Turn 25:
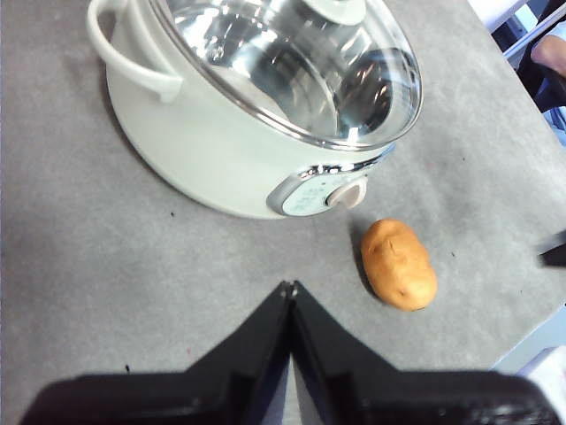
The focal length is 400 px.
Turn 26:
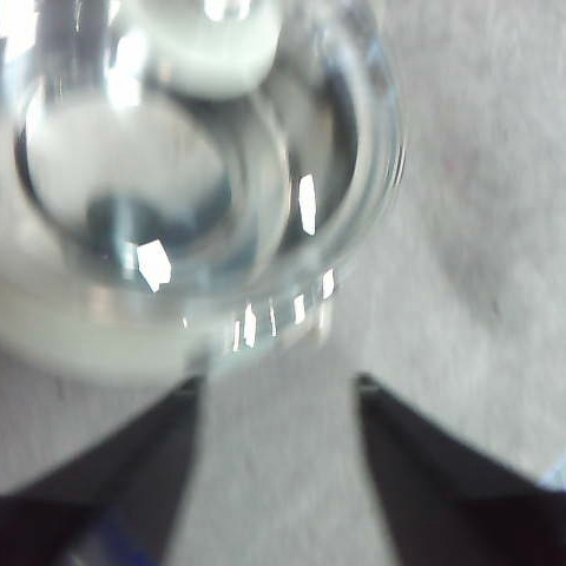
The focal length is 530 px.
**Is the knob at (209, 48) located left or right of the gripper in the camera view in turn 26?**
left

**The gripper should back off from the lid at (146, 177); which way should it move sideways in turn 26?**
right

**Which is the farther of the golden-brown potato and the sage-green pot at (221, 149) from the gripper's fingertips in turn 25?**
the golden-brown potato

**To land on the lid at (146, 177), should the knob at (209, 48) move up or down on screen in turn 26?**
down

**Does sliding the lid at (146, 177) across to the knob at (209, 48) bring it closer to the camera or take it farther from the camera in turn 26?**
closer

